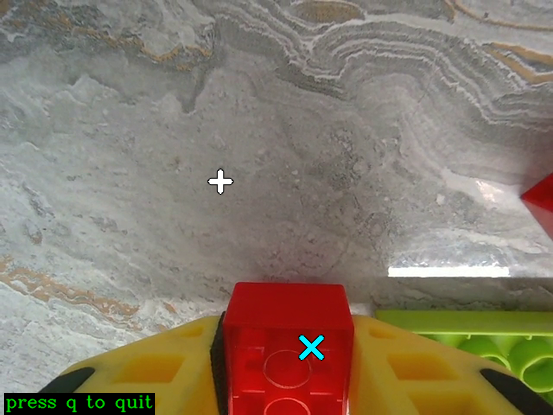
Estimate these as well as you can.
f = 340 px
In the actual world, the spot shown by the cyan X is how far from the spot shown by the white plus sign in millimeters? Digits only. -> 49
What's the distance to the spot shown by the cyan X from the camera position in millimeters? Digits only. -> 81
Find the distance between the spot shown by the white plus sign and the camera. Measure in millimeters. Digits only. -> 95
